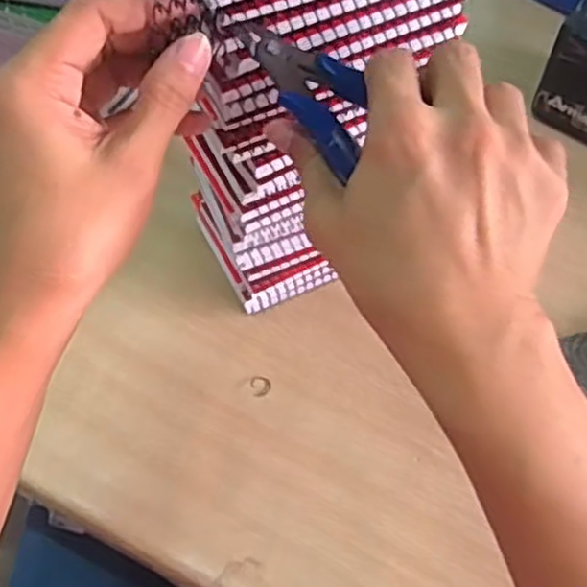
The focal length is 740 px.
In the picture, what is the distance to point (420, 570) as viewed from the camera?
40.6 centimetres

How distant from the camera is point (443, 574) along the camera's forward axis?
1.329 ft

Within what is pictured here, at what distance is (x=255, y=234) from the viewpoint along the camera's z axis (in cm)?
41.3

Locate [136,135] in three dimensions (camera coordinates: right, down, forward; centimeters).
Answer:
(-5.6, -5.7, 26.6)

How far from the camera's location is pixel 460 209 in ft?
0.793

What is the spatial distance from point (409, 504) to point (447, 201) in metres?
0.230

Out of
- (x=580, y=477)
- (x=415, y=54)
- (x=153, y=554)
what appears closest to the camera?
(x=580, y=477)

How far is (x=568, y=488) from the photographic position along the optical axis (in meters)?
0.235

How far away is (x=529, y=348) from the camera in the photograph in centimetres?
24.6

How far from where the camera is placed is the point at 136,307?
1.598ft

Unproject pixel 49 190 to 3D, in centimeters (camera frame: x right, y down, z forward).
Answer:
(-8.3, -3.6, 25.7)

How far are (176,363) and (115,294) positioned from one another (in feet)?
0.216

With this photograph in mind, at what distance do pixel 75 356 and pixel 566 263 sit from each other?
33.3cm

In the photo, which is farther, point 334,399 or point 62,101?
point 334,399

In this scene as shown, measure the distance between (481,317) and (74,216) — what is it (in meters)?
0.143

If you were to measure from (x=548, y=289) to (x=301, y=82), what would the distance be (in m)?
0.281

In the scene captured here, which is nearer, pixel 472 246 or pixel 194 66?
pixel 472 246

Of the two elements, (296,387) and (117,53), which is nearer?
(117,53)

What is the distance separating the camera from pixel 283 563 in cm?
41.1

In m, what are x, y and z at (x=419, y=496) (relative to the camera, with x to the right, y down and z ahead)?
(0.071, 0.112, 0.420)

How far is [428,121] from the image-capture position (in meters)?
0.240

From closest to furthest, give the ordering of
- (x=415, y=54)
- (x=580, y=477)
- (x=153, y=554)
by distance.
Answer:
1. (x=580, y=477)
2. (x=415, y=54)
3. (x=153, y=554)

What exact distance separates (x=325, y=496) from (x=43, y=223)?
0.239 m
